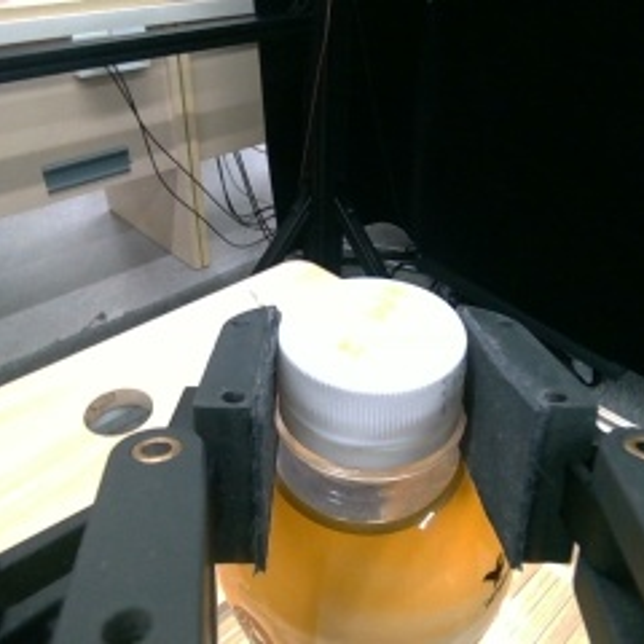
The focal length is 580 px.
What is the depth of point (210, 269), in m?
1.73
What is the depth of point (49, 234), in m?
1.91
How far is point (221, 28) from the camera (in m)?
1.15
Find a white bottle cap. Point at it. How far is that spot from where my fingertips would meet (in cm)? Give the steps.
Where the fingertips would meet: pixel (359, 355), depth ~ 11.2 cm
White bottle cap: pixel (374, 342), depth ~ 8.2 cm
Forward = object depth - fingertip depth = 8.2 - 11.2 = -3.0 cm
Right of the fingertips ~ -0.1 cm
Down from the fingertips ~ -0.4 cm
Total distance = sqrt(forward**2 + right**2 + down**2) = sqrt((-3.0)**2 + (-0.1)**2 + (-0.4)**2) = 3.0 cm
